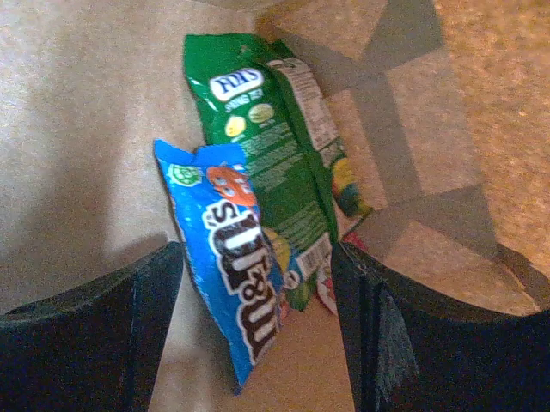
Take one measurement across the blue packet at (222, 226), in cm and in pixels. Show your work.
Actual size ≈ 11.0 cm
Endpoints: (196, 151), (264, 349)
Apparent size = √((264 - 196)² + (349 - 151)²) = 209 px
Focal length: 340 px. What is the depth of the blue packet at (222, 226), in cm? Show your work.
Depth = focal length × actual size / apparent size = 340 × 11.0 / 209 = 17.9 cm
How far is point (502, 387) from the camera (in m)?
0.05
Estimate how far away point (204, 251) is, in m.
0.16
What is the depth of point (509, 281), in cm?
25.0
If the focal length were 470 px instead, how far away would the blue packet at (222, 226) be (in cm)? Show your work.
Depth = focal length × actual size / apparent size = 470 × 11.0 / 209 = 24.7 cm
